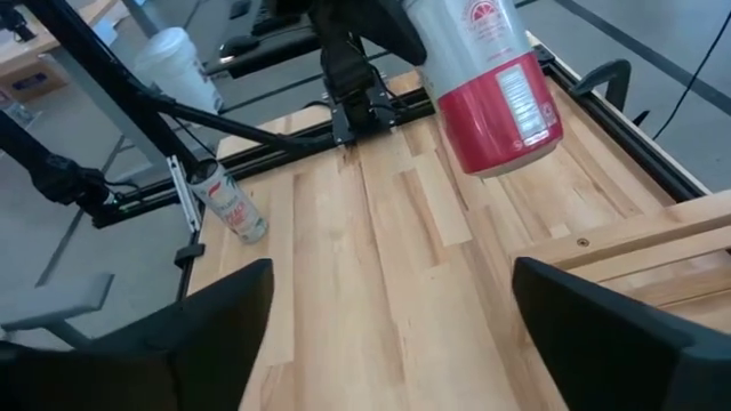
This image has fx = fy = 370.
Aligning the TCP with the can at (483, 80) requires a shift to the right.
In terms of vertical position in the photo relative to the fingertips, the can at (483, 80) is further up.
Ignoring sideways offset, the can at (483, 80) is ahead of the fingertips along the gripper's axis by 12.8 cm.
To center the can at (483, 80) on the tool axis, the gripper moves 6.0 cm right and 5.0 cm up.
